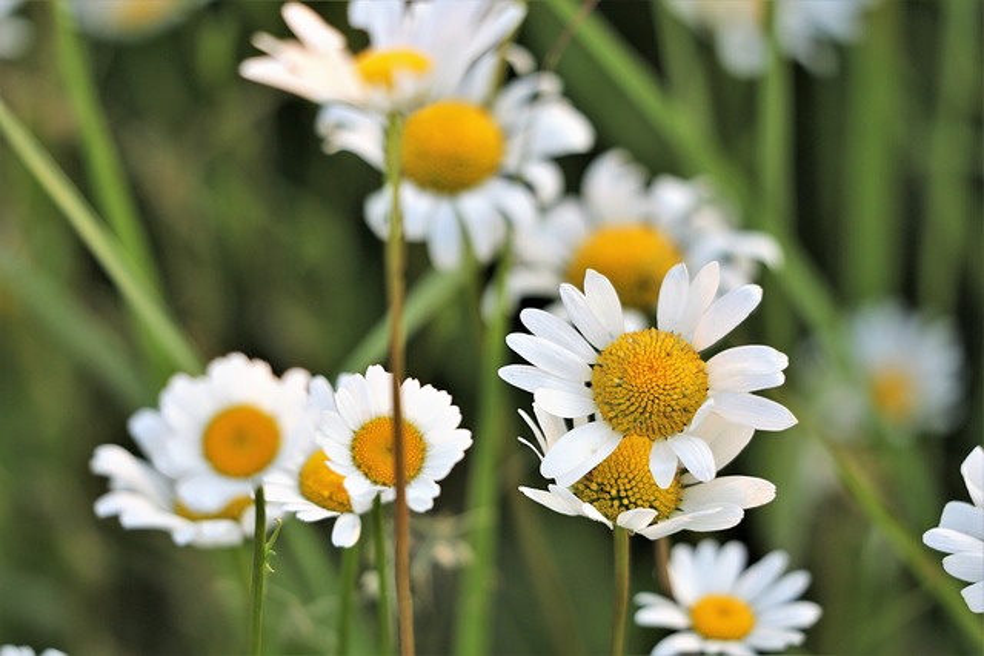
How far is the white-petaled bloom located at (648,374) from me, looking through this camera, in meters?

about 0.299 m

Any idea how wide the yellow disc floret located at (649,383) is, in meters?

about 0.017 m

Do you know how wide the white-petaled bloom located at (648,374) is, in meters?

about 0.042 m

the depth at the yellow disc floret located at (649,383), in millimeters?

about 299 mm

